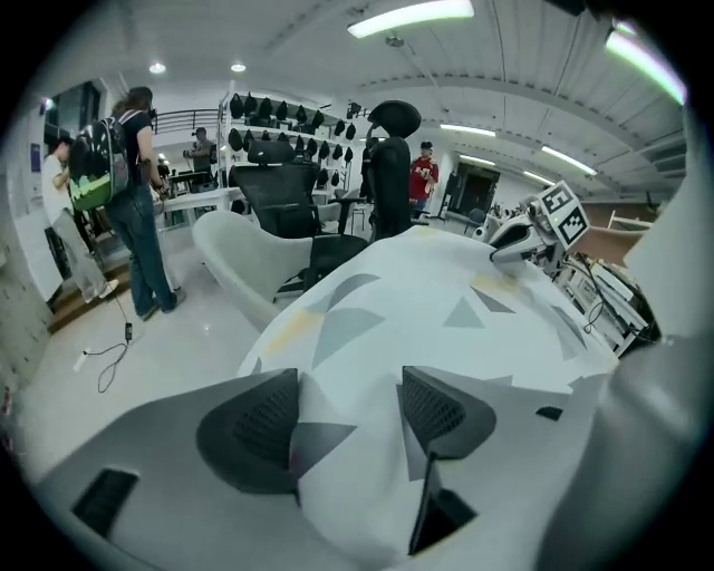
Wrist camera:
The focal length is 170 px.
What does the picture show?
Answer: It shows a gripper over a cloth with a geometric pattern in a bright indoor workspace where several people are standing.
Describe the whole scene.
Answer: A fisheye view looks over a table covered by a white cloth with grey and yellow geometric shapes, with the gripper's jaws in the foreground. Behind it are a pale curved chair, black office chairs and racks holding rows of dark items. Several people stand around the bright room, including one with a backpack and one in a red top.
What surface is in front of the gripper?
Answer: It is a surface covered with a white cloth patterned with grey and yellow shapes.
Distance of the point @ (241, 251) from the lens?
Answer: 0.309 m
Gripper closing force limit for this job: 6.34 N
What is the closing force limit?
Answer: The closing force limit is 6.34 N.
